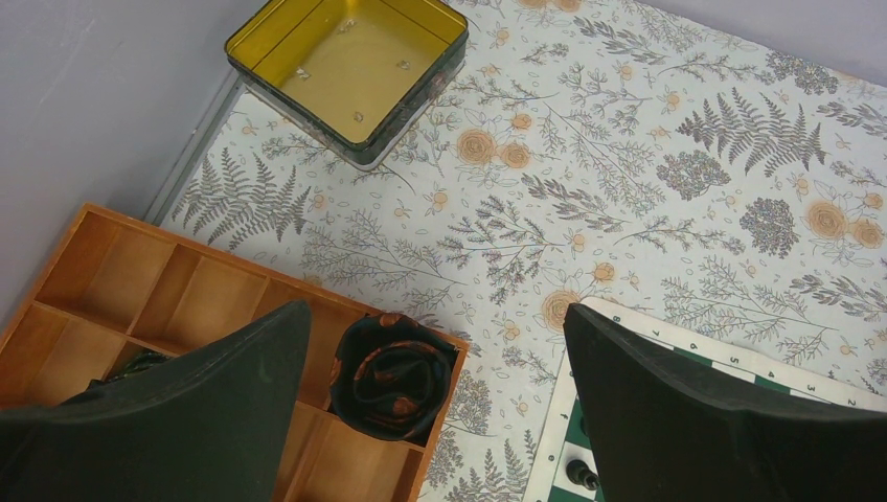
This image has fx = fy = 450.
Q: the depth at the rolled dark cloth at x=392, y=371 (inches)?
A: 14 in.
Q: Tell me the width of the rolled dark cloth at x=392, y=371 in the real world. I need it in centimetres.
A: 8 cm.
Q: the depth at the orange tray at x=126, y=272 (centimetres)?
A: 40 cm.
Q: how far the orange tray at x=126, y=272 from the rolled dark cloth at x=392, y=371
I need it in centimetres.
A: 27 cm.
